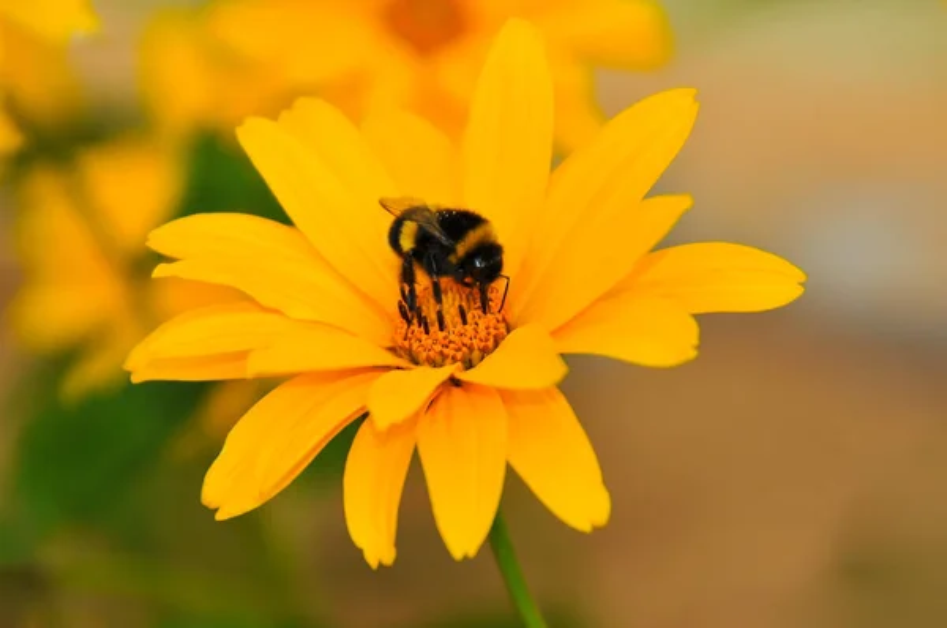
Tell me the width of the flower disc florets at column 456, row 328 in the real world. Reply in plain English.
Answer:
A gripper closing on the flower disc florets at column 456, row 328 needs an opening of about 0.5in.
How much jaw opening does the flower petal at column 510, row 136 require? Reply in plain English.
Answer:
A grasp on the flower petal at column 510, row 136 requires a jaw opening of about 0.4in.
